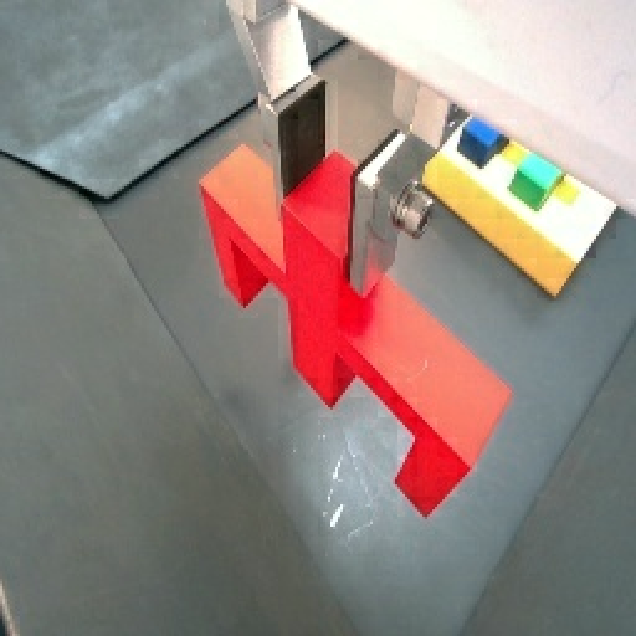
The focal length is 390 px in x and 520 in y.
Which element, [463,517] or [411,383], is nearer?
[411,383]

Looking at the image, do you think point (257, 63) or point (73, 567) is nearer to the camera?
point (257, 63)

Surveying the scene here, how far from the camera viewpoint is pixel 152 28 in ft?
1.746

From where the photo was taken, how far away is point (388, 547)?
0.346 metres

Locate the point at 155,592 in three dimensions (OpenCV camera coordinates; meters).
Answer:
(-0.093, 0.123, 0.230)

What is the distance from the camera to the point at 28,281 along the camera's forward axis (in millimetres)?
336

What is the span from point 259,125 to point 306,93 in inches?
19.54

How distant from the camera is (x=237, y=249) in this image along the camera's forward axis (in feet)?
0.681

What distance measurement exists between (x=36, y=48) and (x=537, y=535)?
0.662 meters

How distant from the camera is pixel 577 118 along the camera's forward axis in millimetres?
56

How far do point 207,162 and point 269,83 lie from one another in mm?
470

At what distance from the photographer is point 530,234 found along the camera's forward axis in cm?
43.6

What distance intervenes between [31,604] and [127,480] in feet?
0.297

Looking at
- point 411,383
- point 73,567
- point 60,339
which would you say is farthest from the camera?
point 60,339

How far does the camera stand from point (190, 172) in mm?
549

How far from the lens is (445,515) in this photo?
0.356 meters

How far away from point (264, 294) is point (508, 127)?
406mm

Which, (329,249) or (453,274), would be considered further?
(453,274)

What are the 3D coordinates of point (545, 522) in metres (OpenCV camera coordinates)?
(0.203, 0.133, 0.332)

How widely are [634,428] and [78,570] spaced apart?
1.445 feet

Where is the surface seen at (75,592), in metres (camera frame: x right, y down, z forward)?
(-0.123, 0.108, 0.200)

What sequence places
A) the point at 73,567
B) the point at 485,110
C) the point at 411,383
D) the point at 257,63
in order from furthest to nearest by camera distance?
the point at 73,567 > the point at 411,383 > the point at 257,63 > the point at 485,110

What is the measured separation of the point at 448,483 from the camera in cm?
15.0
